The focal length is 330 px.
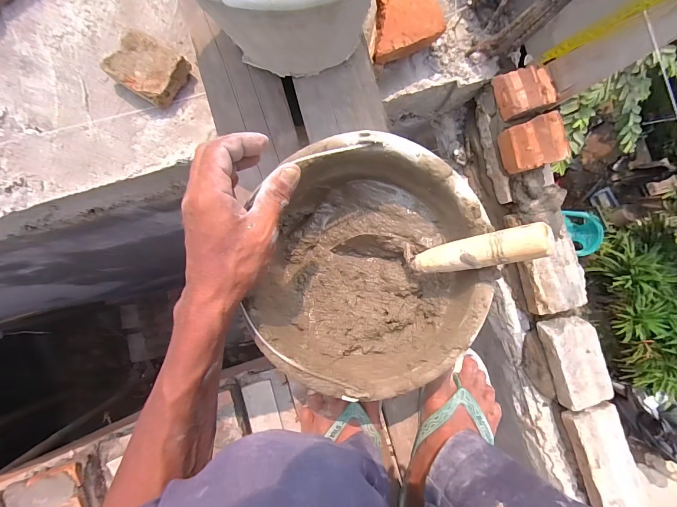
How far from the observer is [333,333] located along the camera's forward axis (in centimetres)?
38.4

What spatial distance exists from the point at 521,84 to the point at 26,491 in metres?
2.227

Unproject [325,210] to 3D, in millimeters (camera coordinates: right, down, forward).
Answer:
(-16, -54, 412)

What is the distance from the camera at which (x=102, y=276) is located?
1293 mm

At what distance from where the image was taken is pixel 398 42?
1.683ft

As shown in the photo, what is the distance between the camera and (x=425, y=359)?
13.09 inches

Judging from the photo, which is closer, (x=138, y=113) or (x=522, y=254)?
(x=522, y=254)

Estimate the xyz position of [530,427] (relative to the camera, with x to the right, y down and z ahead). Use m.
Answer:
(0.421, 0.382, 0.732)

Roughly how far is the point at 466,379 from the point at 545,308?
279 millimetres

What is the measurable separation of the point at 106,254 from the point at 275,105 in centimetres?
98.5

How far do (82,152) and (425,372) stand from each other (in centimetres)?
61.1

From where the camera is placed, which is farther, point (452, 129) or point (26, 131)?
point (452, 129)

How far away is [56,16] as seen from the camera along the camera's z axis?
0.537 m

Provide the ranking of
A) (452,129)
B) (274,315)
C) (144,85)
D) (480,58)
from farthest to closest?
1. (452,129)
2. (480,58)
3. (144,85)
4. (274,315)

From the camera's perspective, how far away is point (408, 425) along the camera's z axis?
1.583 ft

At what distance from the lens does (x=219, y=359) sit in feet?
0.947

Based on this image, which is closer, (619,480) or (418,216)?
(418,216)

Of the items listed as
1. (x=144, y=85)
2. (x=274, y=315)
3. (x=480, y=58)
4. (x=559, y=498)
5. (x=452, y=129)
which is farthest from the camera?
(x=452, y=129)

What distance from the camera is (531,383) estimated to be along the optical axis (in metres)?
0.707

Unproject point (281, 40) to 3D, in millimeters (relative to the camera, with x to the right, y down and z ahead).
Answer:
(-67, -247, 387)

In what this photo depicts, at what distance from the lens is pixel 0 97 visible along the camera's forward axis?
0.531 m

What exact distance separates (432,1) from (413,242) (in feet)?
1.337

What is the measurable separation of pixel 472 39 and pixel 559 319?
547mm
